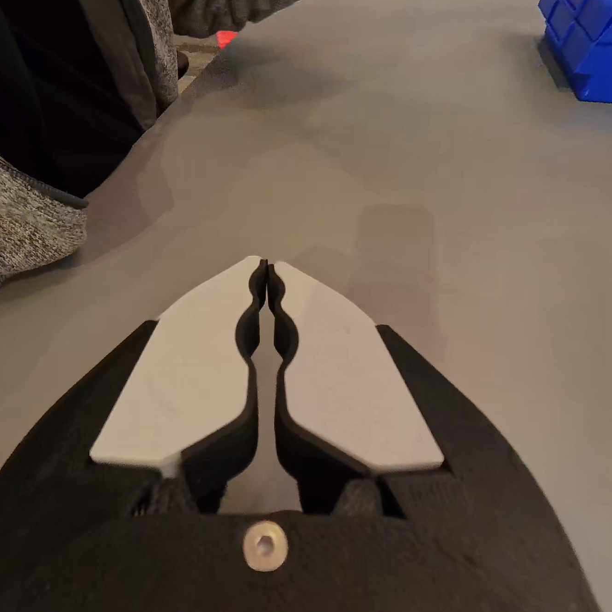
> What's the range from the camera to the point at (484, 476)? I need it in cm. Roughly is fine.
7 centimetres
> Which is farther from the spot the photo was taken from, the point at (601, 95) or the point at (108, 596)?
The point at (601, 95)
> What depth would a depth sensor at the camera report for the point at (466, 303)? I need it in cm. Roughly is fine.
23 centimetres
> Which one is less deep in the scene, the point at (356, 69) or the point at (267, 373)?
The point at (267, 373)
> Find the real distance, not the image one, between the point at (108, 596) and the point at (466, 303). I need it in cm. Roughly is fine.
22 centimetres
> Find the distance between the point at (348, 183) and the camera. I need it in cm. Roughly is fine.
29 centimetres
